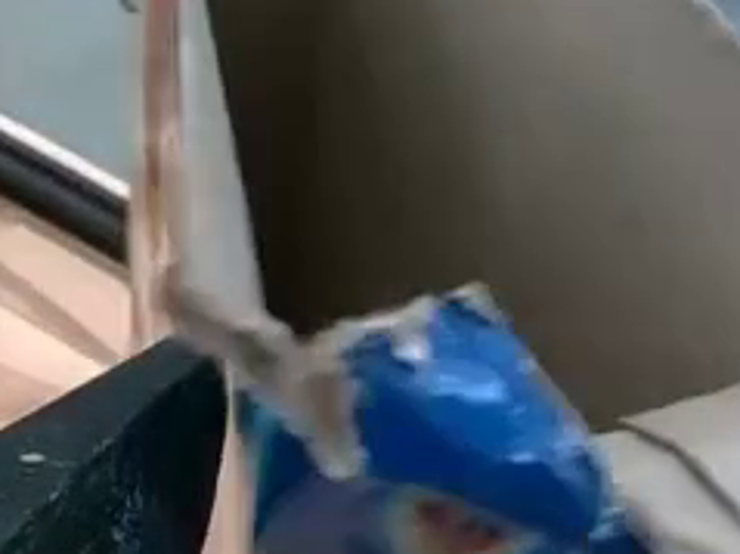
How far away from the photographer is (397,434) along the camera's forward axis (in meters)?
0.07

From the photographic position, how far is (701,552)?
0.242 feet

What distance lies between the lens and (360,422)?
0.227ft

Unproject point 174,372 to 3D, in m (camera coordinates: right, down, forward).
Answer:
(-0.018, 0.009, 0.095)

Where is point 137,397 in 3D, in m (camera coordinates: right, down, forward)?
(-0.020, 0.010, 0.089)

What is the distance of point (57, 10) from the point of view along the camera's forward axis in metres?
2.02

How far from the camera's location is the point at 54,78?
1.87m

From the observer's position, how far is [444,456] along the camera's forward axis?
7.0cm

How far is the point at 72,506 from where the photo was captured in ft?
0.24

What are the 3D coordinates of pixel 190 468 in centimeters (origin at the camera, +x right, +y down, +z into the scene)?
(-1.7, 1.8, 9.7)

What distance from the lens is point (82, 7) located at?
204.6 centimetres

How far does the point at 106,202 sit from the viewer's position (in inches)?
18.99
